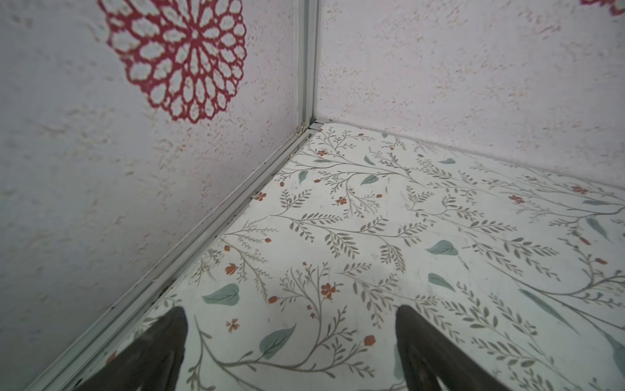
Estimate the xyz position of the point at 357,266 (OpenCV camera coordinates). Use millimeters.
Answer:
(64, 69, 221)

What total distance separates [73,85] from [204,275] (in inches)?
7.09

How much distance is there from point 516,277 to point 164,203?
379 mm

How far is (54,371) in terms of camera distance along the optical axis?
0.623ft

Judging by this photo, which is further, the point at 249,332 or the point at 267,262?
the point at 267,262

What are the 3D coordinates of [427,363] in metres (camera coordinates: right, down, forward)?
(0.045, 0.053, 0.073)

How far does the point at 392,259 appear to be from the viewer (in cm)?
22.5

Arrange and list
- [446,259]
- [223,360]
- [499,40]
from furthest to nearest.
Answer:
1. [499,40]
2. [446,259]
3. [223,360]

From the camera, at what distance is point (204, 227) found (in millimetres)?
319

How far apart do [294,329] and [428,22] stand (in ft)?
1.397

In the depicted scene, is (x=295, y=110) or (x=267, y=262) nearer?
(x=267, y=262)

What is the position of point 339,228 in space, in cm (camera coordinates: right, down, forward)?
(5.2, 3.9, 25.5)

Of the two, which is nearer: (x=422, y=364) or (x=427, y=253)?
(x=422, y=364)

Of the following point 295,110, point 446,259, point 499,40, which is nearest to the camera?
point 446,259

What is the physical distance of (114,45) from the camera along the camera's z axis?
0.180 meters

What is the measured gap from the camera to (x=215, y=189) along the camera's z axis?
1.100 ft

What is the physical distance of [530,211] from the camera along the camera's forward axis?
264 mm

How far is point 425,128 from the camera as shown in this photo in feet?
1.335

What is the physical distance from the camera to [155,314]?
0.192m

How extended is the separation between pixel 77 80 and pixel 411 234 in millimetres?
333

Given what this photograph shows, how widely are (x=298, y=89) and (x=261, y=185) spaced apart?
243 mm

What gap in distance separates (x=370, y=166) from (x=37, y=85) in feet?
1.153

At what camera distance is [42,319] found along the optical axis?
0.635 feet
